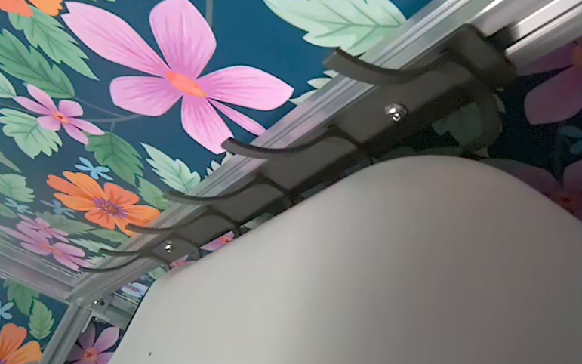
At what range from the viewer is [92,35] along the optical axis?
0.999 feet

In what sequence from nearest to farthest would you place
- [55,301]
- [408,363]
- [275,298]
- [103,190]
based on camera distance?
1. [408,363]
2. [275,298]
3. [103,190]
4. [55,301]

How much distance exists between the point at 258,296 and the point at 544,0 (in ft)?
0.433

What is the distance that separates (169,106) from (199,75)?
49 mm

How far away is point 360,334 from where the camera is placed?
0.125m

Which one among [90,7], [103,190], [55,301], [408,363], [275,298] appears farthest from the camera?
[55,301]

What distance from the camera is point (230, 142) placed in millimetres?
321

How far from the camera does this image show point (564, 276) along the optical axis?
0.132 meters

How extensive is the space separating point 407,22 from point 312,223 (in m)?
0.098

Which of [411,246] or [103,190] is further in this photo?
[103,190]

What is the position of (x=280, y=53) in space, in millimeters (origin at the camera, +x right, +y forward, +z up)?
(-4, 267, 65)

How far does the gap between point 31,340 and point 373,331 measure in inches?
31.93

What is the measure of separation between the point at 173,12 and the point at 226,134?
10.1cm

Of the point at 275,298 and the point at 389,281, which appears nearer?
the point at 389,281

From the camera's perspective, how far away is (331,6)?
0.231m

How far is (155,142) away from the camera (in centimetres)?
39.0

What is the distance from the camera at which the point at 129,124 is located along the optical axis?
37.8 cm

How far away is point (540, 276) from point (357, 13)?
0.143 m

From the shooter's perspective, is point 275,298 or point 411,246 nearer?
point 411,246

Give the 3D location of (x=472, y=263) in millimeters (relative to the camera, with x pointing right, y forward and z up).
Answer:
(48, 129, -19)

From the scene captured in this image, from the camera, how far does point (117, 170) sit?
0.451 m

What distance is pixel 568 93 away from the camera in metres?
0.230

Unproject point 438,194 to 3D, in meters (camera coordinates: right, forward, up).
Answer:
(0.043, 0.141, -0.003)
